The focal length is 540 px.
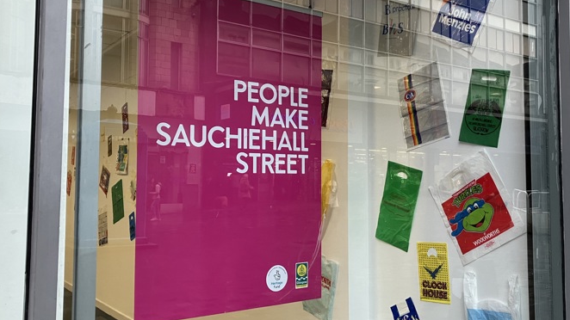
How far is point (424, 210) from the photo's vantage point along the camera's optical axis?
2530 millimetres

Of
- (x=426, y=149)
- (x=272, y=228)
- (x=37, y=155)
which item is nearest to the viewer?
(x=37, y=155)

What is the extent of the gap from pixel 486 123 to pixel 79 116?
1.70m

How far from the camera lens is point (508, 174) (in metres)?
2.15

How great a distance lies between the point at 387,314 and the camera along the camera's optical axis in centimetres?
274

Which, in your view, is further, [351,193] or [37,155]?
[351,193]

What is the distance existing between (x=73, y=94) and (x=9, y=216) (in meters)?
0.28

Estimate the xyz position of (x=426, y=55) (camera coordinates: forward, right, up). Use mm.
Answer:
(2560, 682, 504)

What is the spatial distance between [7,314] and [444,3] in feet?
7.16

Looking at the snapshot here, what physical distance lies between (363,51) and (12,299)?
2.17 m

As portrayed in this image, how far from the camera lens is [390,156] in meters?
2.73

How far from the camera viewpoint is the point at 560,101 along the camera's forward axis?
1934 millimetres

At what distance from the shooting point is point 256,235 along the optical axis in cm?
208

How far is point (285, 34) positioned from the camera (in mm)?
2263

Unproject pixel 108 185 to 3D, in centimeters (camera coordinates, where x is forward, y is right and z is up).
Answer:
(155, -50, -7)

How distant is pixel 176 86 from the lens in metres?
1.81

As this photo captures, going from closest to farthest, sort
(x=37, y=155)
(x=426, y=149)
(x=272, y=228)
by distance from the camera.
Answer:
(x=37, y=155) < (x=272, y=228) < (x=426, y=149)

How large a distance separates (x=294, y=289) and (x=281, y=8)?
118 cm

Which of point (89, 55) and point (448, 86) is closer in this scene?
point (89, 55)

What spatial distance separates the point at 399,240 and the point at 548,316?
85cm

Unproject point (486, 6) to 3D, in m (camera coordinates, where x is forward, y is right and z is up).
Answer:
(2.32, 0.88, 0.67)

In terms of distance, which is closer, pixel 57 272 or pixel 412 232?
pixel 57 272

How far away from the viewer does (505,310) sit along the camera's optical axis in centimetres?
216
